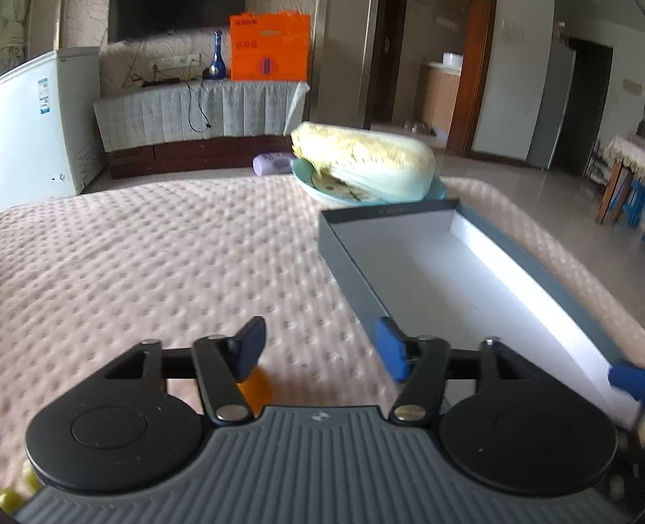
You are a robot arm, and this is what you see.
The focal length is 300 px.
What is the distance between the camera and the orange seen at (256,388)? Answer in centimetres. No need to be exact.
15 centimetres from the camera.
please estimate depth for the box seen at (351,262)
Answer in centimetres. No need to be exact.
It's roughly 21 centimetres from the lens.
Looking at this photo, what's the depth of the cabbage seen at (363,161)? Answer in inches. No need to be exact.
14 inches or so.
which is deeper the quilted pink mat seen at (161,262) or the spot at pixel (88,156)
Farther: the spot at pixel (88,156)
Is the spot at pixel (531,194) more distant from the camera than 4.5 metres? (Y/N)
N
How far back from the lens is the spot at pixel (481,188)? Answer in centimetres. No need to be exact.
The camera is 48 centimetres from the spot at pixel (481,188).
